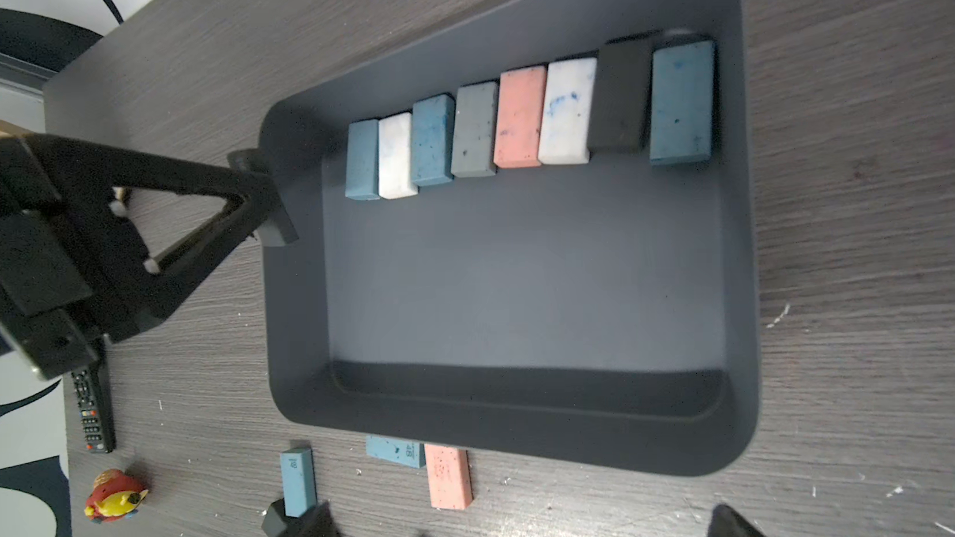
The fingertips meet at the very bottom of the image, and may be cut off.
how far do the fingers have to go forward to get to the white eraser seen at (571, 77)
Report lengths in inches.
5.9in more.
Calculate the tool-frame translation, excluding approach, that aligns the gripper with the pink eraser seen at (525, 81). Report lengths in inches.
Go 0.2in left and 3.7in up.
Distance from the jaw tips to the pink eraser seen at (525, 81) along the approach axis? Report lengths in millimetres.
I'd say 163mm.
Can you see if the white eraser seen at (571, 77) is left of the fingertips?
no
